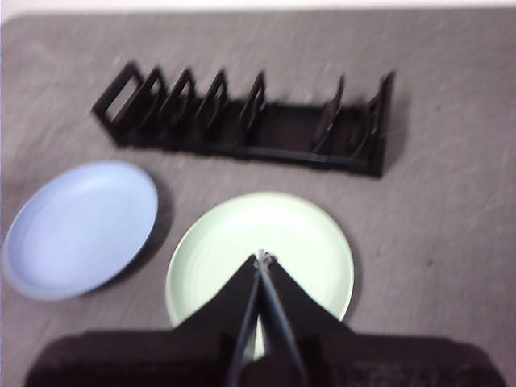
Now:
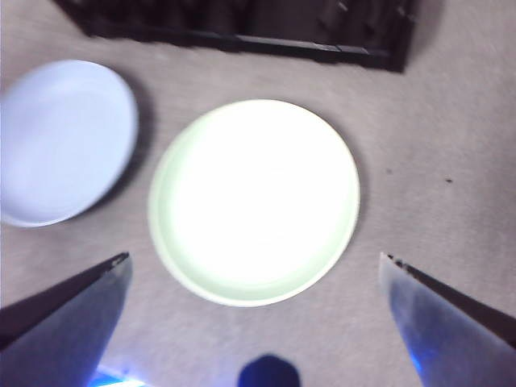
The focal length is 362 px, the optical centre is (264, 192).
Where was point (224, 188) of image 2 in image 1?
[232, 268]
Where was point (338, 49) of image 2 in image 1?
[327, 159]
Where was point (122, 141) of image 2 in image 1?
[142, 228]
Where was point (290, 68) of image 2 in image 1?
[290, 173]
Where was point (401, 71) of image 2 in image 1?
[380, 176]
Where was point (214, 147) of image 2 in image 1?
[225, 233]
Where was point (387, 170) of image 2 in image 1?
[376, 253]
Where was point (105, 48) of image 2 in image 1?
[135, 156]
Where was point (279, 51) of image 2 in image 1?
[281, 160]
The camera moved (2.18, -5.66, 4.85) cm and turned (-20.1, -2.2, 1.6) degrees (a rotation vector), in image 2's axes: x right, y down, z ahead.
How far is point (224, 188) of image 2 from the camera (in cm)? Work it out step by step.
In image 1: (232, 268)
Lens distortion: small
Without the rotation = (232, 268) rotated by (20.1, 2.2, -1.6) degrees = (247, 140)
Disparity in y = 140 − 188 = -48 px
Pixels from centre = 140 − 192 = -52 px
Depth = (focal length × move down − pixels from centre × move ahead) / disparity = (362 × (-5.66) − (-52) × 4.85) / (-48) = (-2048.92 − (-252.2)) / (-48) = -1796.72 / (-48) = 37.4 cm
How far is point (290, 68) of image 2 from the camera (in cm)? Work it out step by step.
In image 1: (290, 173)
Lens distortion: small
Without the rotation = (290, 173) rotated by (20.1, 2.2, -1.6) degrees = (305, 36)
Disparity in y = 36 − 68 = -32 px
Pixels from centre = 36 − 192 = -156 px
Depth = (focal length × move down − pixels from centre × move ahead) / disparity = (362 × (-5.66) − (-156) × 4.85) / (-32) = (-2048.92 − (-756.6)) / (-32) = -1292.32 / (-32) = 40.4 cm
